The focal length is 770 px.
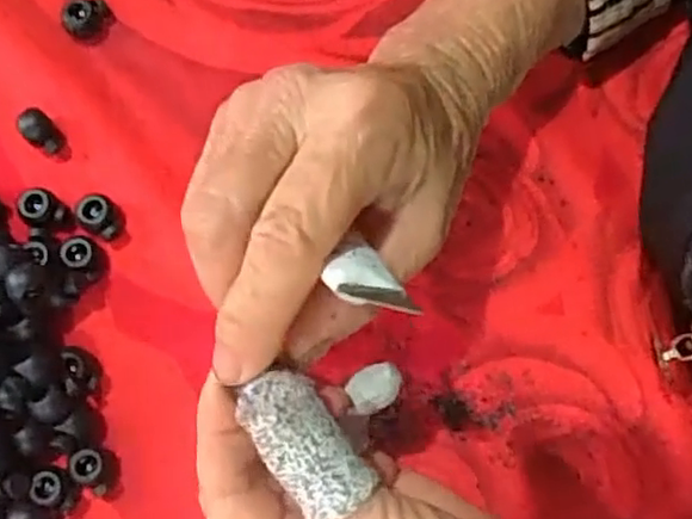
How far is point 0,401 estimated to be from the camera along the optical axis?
0.852 ft

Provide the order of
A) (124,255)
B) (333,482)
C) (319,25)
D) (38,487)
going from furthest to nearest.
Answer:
(319,25)
(124,255)
(38,487)
(333,482)

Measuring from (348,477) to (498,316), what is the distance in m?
0.111

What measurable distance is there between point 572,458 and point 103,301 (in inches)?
7.23

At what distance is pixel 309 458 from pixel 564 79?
196 mm

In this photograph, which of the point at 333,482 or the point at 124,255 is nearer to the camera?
the point at 333,482

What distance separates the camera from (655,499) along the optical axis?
28.8 cm

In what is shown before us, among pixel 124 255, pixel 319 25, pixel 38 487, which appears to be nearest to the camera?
pixel 38 487

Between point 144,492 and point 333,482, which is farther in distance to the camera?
point 144,492

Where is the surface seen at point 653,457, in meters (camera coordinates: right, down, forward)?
(0.110, 0.072, 0.291)

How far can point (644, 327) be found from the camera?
0.983 feet

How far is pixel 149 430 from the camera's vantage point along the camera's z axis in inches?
11.02

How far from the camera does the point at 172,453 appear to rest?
27.9cm

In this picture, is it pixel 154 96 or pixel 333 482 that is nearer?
pixel 333 482

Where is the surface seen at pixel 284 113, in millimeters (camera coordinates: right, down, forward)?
(-17, -39, 205)

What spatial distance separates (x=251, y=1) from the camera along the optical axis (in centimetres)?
31.8

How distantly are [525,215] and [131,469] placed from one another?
176mm

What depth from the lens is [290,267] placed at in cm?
19.2

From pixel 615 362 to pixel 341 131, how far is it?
15.9cm

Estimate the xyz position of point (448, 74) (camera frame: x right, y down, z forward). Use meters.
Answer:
(0.030, -0.057, 0.245)

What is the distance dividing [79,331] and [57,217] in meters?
0.044

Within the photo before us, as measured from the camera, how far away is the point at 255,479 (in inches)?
8.63

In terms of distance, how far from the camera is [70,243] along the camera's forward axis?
0.914ft
